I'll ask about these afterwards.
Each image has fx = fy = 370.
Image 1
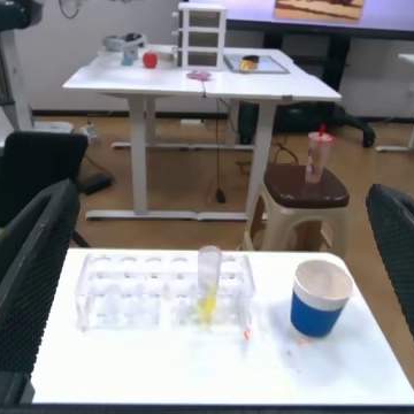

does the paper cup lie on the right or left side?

right

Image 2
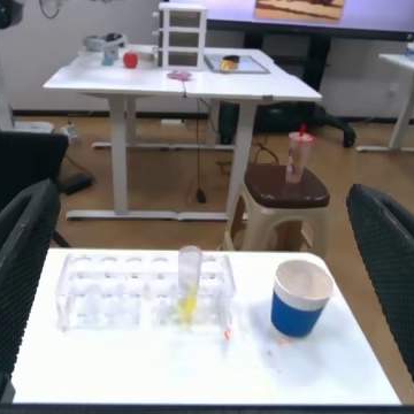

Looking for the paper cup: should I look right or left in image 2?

right

